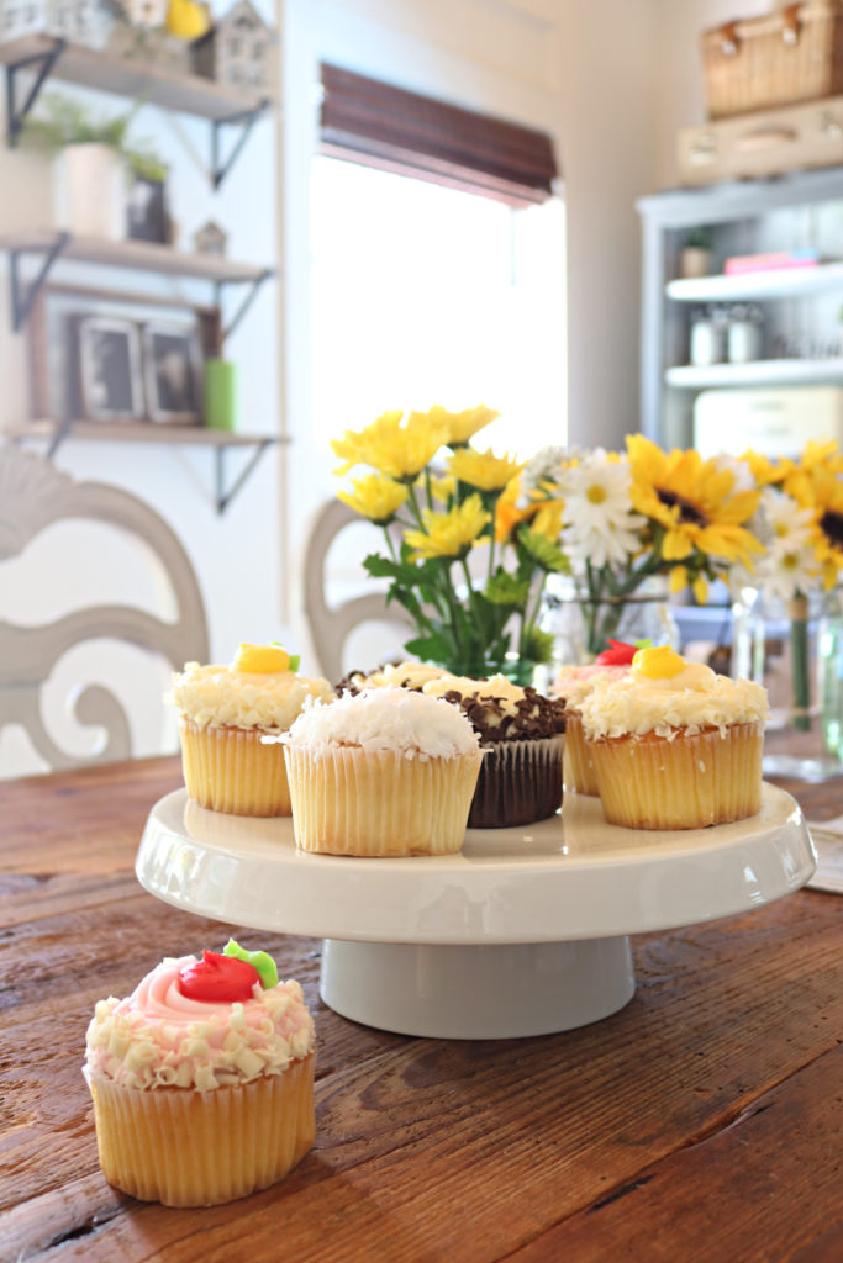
In this image, is the cake stand plate over 1600 millimeters away from the camera?
(A) Yes
(B) No

B

distance the glass flower vase at (x=602, y=621) and the chocolate cupcake at (x=511, y=748)
(A) 154 millimeters
(B) 1548 millimeters
(C) 717 millimeters
(D) 332 millimeters

D

Quick one: depth of the glass flower vase at (x=602, y=621)?
(A) 3653 millimeters
(B) 1112 millimeters
(C) 6621 millimeters
(D) 2015 millimeters

B

